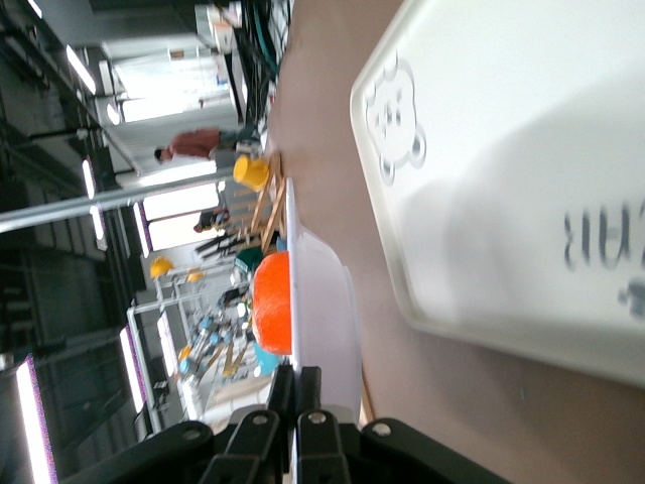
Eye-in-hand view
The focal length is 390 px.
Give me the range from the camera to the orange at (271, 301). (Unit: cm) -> 22.8 centimetres.
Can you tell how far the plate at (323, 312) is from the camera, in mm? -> 178 millimetres.
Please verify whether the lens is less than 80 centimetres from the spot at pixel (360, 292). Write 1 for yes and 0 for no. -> 1
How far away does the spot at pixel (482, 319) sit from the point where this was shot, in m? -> 0.309 metres.
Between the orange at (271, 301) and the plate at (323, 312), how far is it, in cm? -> 5.9 centimetres.
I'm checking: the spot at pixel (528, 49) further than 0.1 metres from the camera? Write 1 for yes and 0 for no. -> 1
